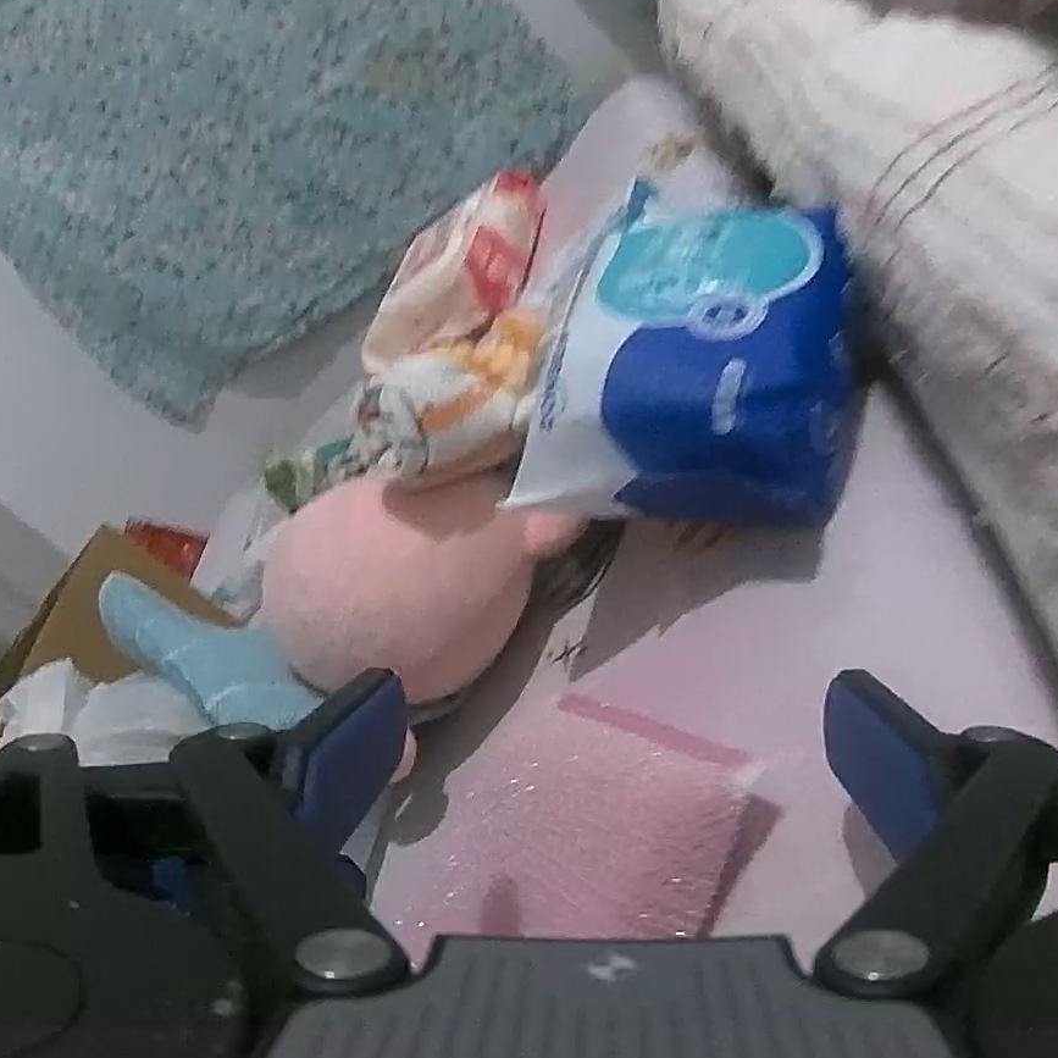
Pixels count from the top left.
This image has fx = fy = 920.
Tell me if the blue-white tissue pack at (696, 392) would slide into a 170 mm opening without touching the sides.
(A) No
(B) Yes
B
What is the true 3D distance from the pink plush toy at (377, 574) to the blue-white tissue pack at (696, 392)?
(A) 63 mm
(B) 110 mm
B
